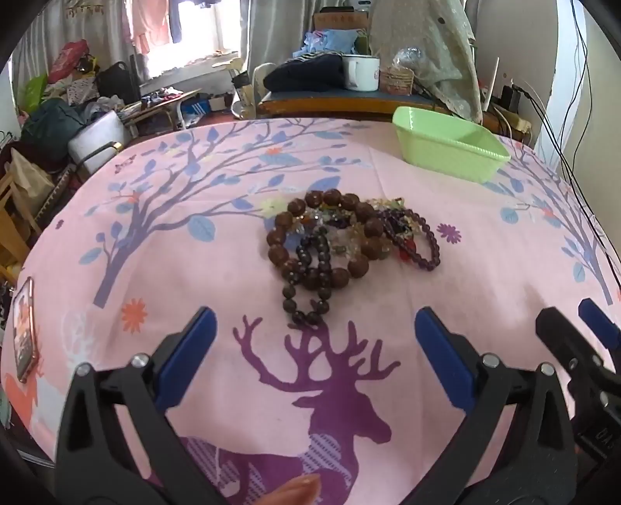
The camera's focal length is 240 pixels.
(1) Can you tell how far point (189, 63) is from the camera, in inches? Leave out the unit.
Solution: 50
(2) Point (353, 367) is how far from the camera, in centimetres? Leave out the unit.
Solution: 13
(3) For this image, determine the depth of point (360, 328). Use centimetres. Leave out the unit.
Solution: 15
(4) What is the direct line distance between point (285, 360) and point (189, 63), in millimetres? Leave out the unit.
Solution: 2103
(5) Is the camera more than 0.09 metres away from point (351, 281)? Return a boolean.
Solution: true
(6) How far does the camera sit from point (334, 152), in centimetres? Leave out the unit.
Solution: 32
